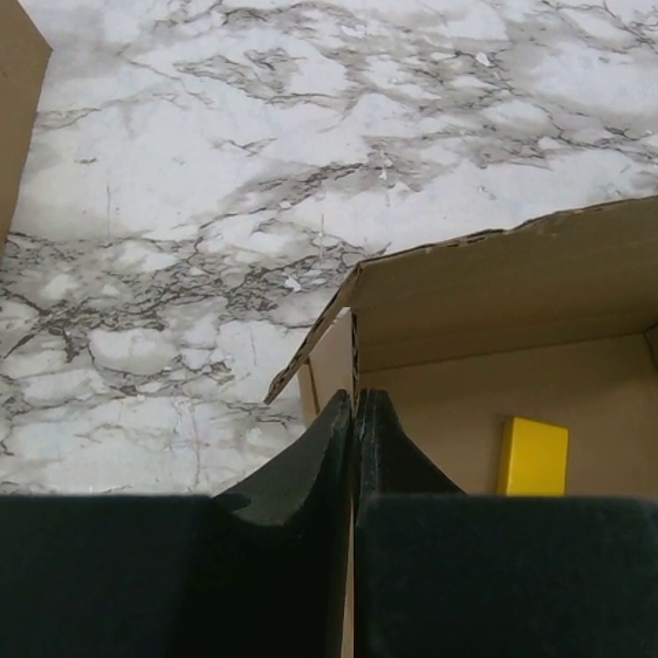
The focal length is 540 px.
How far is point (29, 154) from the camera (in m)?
0.28
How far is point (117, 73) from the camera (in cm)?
30.1
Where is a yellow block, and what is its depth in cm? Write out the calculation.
Position in the image: (535, 446)
Endpoints: (501, 456), (565, 460)
Size in pixels = √((565 - 501)² + (460 - 456)²) = 64 px
True size ≈ 3.1 cm
Depth = focal length × true size / size in pixels = 540 × 3.1 / 64 = 26.2 cm
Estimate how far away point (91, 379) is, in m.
0.25
